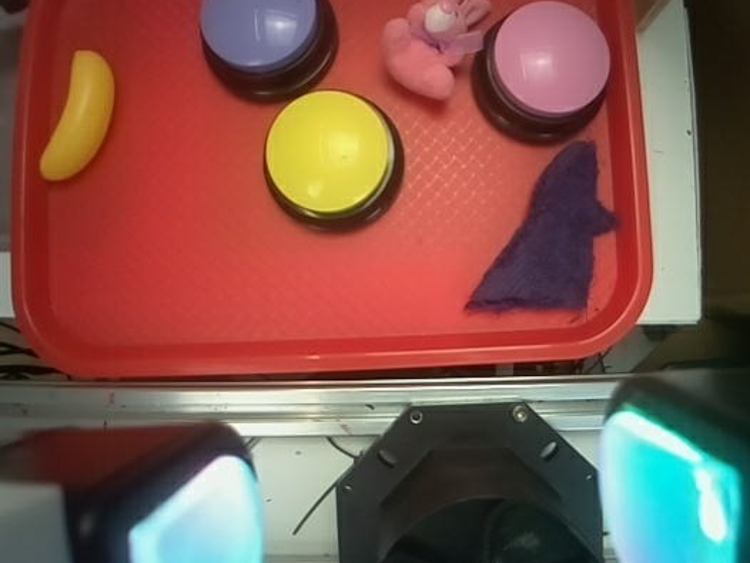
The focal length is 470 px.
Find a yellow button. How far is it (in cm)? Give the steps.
Location: (331, 151)
Endpoints: (334, 90), (334, 228)
Size in the image = 228 - 90 = 138 px
Actual size ≈ 7.8 cm
Distance from the camera = focal length * actual size / size in the image = 470 * 7.8 / 138 = 26.6 cm
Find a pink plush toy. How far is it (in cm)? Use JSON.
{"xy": [428, 49], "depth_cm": 27.1}
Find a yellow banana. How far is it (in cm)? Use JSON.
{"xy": [79, 111], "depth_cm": 27.5}
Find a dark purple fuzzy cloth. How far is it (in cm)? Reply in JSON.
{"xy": [551, 243], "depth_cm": 28.9}
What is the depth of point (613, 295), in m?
0.294
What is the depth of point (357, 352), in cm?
27.9
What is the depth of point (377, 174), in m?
0.260
